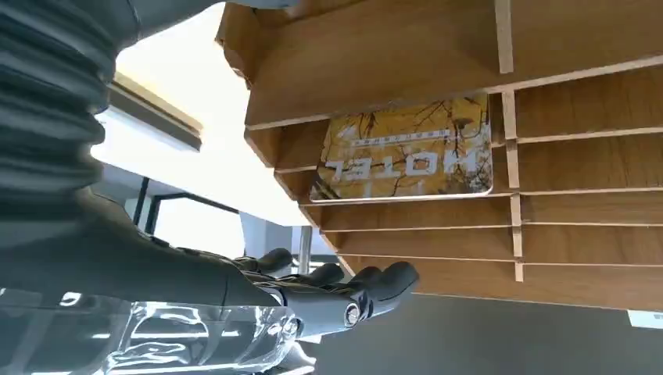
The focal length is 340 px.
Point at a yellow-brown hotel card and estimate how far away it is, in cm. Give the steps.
Position in the image: (407, 151)
Edge pixels: (321, 154), (489, 143)
Span in pixels = √((489 - 321)² + (154 - 143)²) = 168 px
Physical span ≈ 5.1 cm
Distance from the camera = focal length · physical span / span in pixels = 340 · 5.1 / 168 = 10.3 cm
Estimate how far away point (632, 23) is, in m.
0.084
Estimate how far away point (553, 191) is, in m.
0.123
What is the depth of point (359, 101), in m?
0.115
